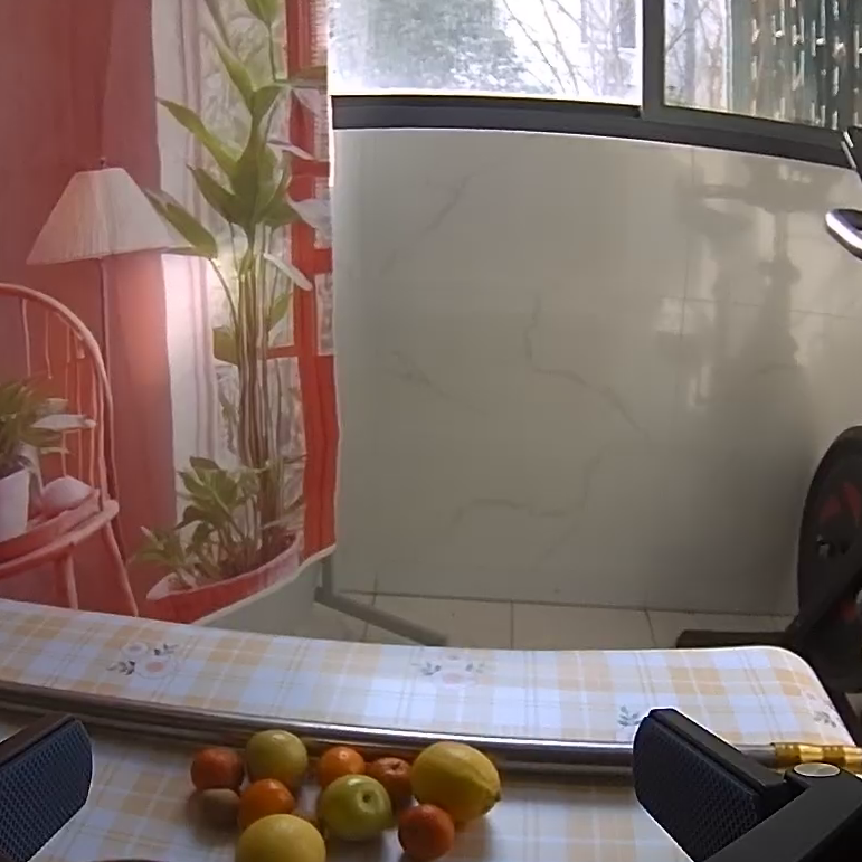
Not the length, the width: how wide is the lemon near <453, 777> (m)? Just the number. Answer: 0.062
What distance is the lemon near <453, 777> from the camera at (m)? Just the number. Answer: 0.544
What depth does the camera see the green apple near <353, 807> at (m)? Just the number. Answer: 0.527
